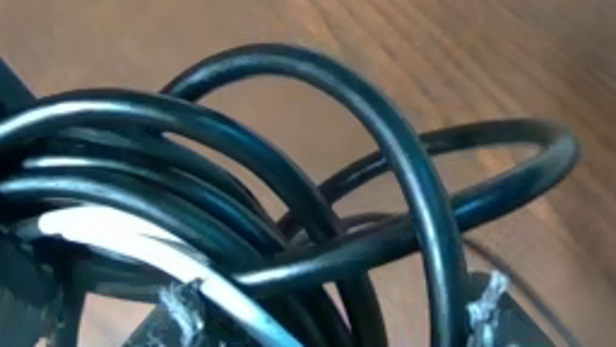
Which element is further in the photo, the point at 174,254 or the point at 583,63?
the point at 583,63

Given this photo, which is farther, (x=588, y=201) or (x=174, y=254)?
(x=588, y=201)

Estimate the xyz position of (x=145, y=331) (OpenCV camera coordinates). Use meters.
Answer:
(-0.016, 0.016, 0.081)

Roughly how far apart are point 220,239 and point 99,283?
2.2 cm

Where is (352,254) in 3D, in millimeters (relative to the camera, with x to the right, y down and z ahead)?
(6, 10, 103)

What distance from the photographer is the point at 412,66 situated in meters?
0.479

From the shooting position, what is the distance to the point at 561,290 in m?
0.418

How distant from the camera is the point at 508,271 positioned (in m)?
0.427

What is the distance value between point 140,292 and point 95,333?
37.5cm

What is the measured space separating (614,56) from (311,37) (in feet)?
0.610

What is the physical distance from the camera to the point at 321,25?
502 mm

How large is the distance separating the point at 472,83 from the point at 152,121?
0.383 m

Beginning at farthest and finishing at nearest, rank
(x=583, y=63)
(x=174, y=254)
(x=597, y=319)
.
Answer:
(x=583, y=63), (x=597, y=319), (x=174, y=254)

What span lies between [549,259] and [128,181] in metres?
0.355

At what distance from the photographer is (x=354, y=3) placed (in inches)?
19.77

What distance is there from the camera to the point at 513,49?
1.535 ft

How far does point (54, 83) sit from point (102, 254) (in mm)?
451

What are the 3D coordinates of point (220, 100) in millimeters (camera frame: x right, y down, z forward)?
(-56, -48, 500)

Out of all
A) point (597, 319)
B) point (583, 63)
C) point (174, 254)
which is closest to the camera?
point (174, 254)

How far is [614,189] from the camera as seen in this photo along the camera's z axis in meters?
0.429

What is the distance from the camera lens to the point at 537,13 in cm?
47.3

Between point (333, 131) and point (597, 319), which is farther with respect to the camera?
point (333, 131)

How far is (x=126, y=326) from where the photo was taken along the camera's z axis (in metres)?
0.464
